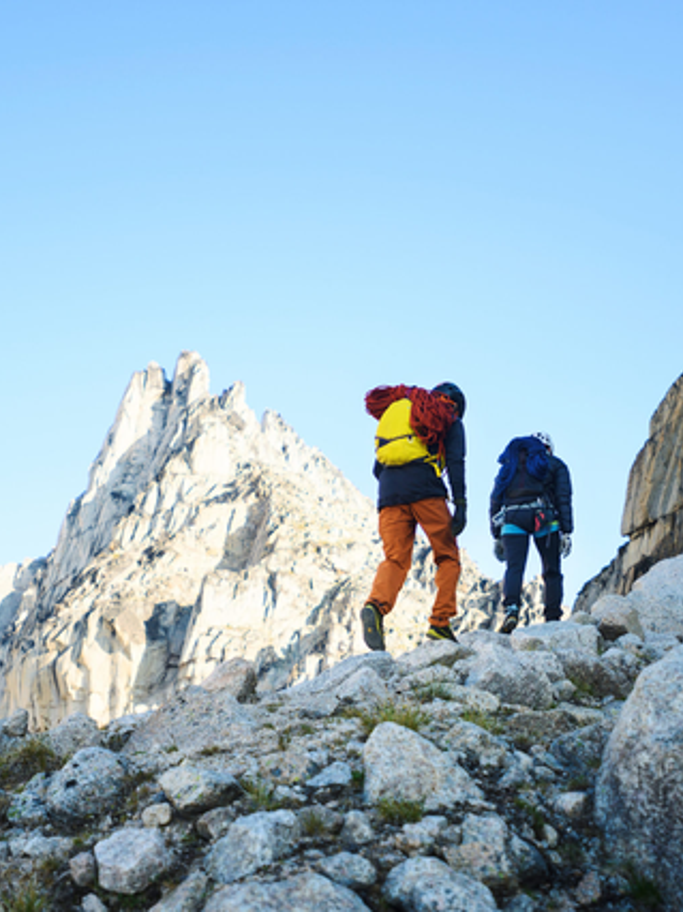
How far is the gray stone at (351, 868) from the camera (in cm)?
392.2
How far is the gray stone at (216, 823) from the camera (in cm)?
446.1
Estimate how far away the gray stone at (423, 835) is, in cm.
419.9
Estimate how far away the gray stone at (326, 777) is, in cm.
490.6
